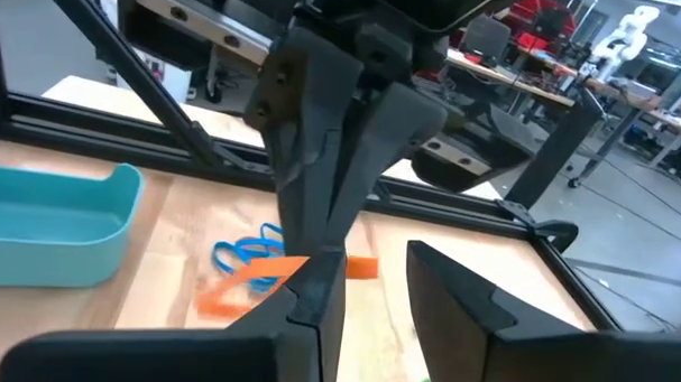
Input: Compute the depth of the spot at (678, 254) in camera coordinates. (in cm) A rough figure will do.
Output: About 323 centimetres
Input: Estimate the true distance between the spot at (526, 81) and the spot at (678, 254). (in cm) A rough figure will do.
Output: About 209 centimetres
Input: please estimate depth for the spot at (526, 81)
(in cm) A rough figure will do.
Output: About 346 centimetres
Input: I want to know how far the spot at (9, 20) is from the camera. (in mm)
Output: About 2318 millimetres
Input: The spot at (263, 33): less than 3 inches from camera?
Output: No
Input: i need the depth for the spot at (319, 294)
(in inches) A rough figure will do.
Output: About 3 inches
